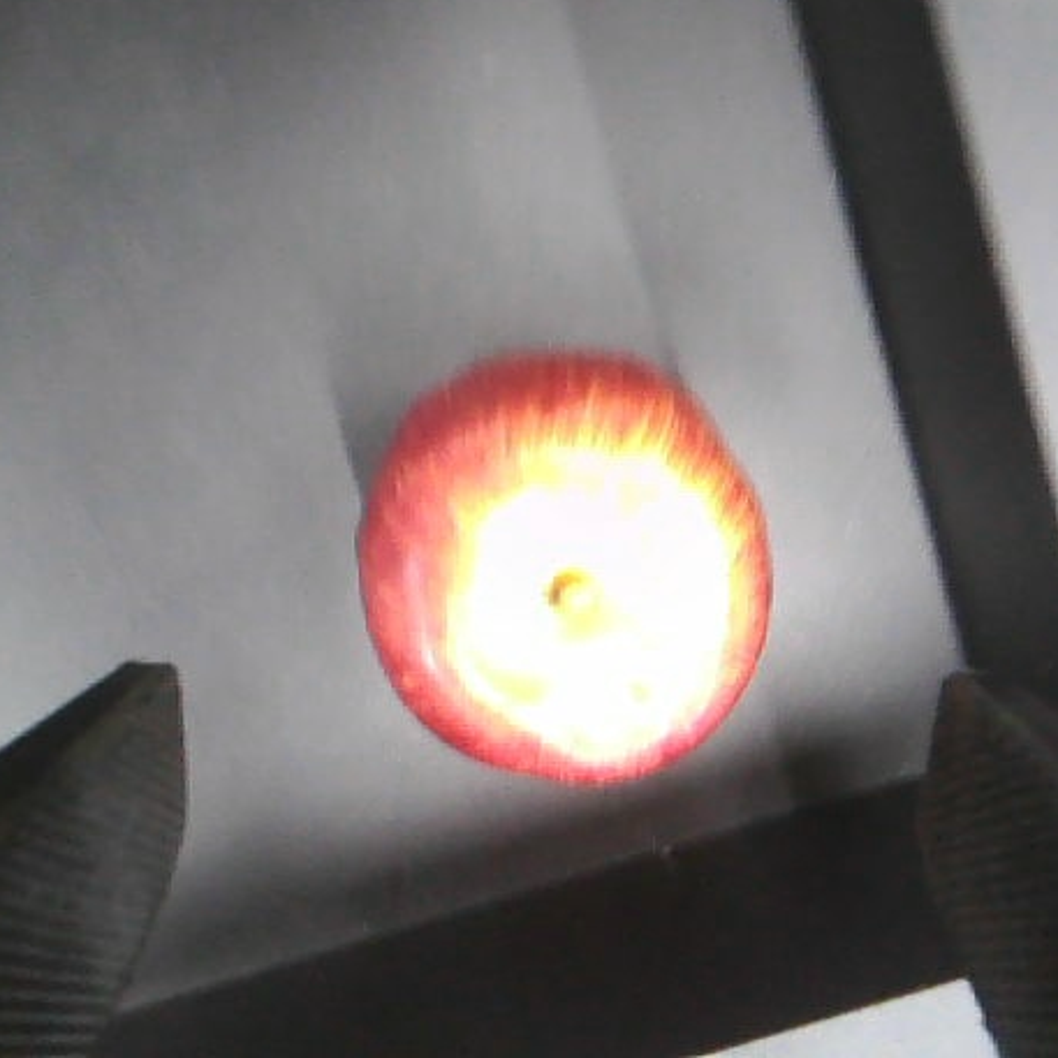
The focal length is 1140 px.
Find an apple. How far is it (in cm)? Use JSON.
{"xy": [563, 535], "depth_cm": 18.7}
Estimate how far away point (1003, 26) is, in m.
0.185
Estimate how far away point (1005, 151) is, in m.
0.189
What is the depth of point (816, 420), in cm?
25.4
